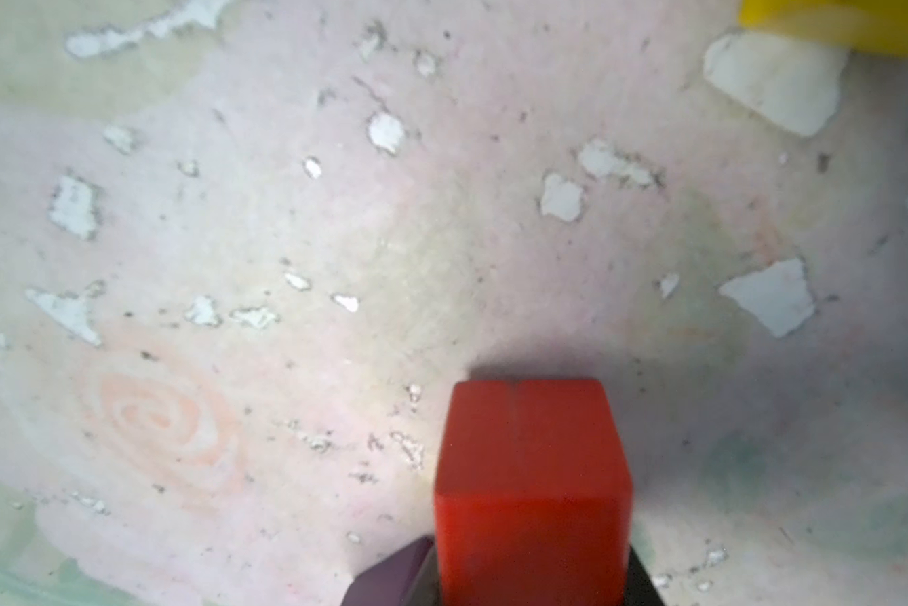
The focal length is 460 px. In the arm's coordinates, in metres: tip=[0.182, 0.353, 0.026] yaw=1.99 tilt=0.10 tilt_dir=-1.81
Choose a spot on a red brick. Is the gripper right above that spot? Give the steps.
Red brick: at (527, 478)
Going straight down, the gripper lands at: (519, 556)
Error right in the picture ≈ 0.002 m
Error up in the picture ≈ 0.033 m
Picture right, in the arm's axes = (cos(yaw), sin(yaw)) = (cos(1.99), sin(1.99)) = (-0.407, 0.913)
Picture up, in the arm's axes = (-sin(yaw), cos(yaw)) = (-0.913, -0.407)
Move = error right × picture right + error up × picture up = 0.002 × (-0.407, 0.913) + 0.033 × (-0.913, -0.407) = (-0.031, -0.012) m
Target = tip + move = (0.182, 0.353) + (-0.031, -0.012) = (0.151, 0.341) m
Distance to move = √((-0.031)² + (-0.012)²) = 0.033 m
Lined up (within 0.02 m)? 0.033 ≥ 0.02, so no
